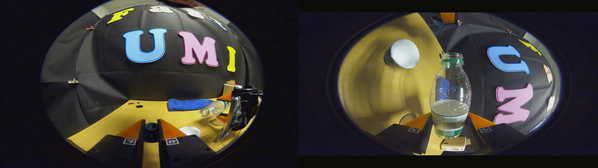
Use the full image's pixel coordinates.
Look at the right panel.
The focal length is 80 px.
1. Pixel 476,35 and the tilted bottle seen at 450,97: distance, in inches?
29.1 in
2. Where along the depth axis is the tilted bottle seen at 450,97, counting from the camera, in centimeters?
9.7 cm
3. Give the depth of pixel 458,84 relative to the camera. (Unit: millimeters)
97 mm
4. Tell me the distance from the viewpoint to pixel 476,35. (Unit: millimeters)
477 mm
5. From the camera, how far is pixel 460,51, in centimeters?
58.8 cm
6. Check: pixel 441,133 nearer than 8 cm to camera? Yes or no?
No
